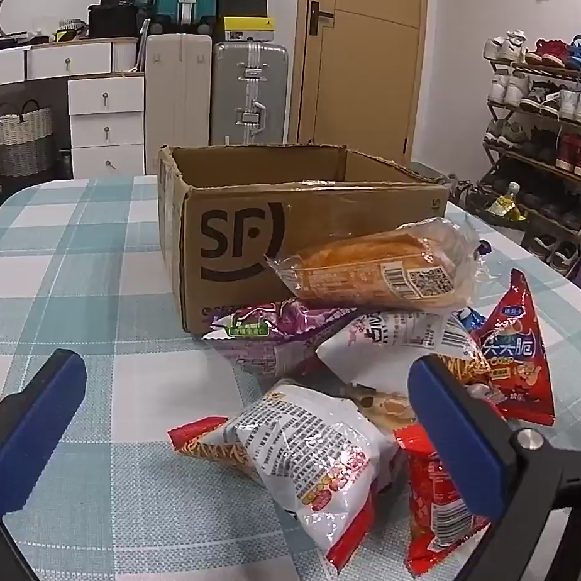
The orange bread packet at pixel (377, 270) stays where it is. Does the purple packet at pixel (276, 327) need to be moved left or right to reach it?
right
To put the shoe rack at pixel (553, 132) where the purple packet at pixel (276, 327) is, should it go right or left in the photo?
left
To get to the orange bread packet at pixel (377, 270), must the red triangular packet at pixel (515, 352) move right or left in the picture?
left
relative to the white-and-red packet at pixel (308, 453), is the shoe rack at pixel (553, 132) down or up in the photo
up
